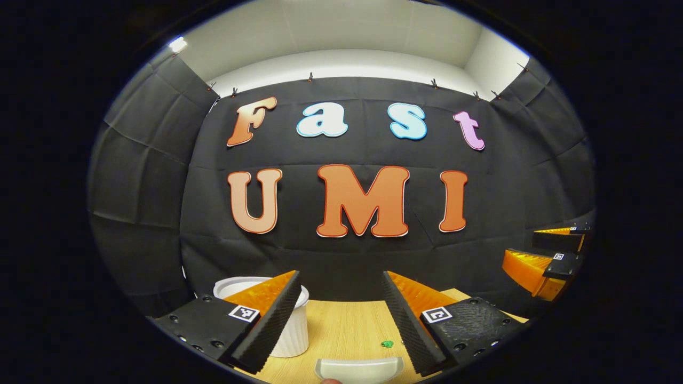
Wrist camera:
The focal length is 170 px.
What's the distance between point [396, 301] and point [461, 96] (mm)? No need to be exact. Point [461, 96] lies at a distance from point [396, 301] of about 1440 mm.
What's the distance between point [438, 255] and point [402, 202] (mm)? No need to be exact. Point [402, 202] lies at a distance from point [438, 255] of about 324 mm.
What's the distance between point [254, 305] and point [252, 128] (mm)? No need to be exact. Point [252, 128] lies at a distance from point [254, 305] of about 945 mm.
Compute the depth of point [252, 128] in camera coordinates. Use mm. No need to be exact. As far as I can tell, point [252, 128] is 762 mm from the camera.
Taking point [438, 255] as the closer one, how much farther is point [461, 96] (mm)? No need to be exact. Compared with point [438, 255], point [461, 96] is farther from the lens by 203 mm.
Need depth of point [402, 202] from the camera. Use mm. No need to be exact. In this image, the depth of point [402, 202] is roughly 639 mm.
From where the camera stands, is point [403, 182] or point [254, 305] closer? In the depth comparison of point [403, 182] and point [254, 305], the closer one is point [254, 305].
